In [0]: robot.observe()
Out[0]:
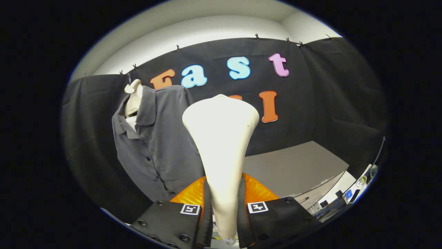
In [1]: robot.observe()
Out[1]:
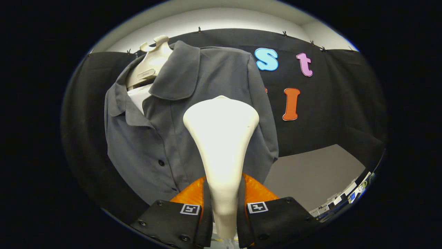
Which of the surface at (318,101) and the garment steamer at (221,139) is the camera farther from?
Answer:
The surface at (318,101)
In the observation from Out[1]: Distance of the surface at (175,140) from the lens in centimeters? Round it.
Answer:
19 centimetres
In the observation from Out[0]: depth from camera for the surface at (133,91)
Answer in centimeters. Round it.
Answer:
32 centimetres
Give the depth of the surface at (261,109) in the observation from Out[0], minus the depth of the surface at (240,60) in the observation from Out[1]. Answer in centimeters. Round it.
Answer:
83 centimetres
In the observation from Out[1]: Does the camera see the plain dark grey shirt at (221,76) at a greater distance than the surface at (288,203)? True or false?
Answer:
True
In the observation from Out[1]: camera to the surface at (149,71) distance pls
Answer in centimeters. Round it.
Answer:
17 centimetres
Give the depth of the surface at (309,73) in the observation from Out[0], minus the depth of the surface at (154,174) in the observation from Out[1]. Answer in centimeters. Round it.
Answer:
60 centimetres
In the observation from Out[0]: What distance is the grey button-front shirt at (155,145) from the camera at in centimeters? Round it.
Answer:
34 centimetres
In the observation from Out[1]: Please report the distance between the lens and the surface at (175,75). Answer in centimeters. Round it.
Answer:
15 centimetres
